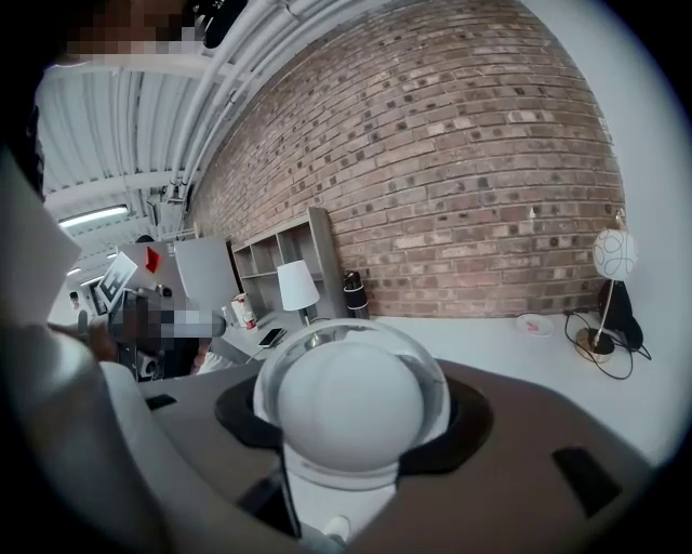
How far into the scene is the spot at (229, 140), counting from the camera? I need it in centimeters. around 111.5 cm
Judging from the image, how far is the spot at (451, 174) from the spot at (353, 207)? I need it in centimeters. around 42.9 cm
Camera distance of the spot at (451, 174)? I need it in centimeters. around 48.3 cm
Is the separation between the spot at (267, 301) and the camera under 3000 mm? yep
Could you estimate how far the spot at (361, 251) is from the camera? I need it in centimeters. around 76.4 cm
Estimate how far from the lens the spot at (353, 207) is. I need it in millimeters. around 721 mm
